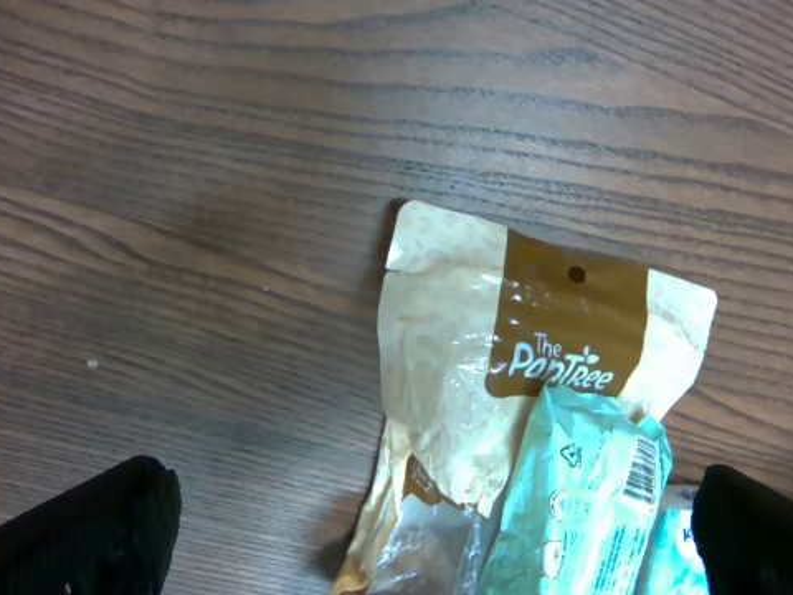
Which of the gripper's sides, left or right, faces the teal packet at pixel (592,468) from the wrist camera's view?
right

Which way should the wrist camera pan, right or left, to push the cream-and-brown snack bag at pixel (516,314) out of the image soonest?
left

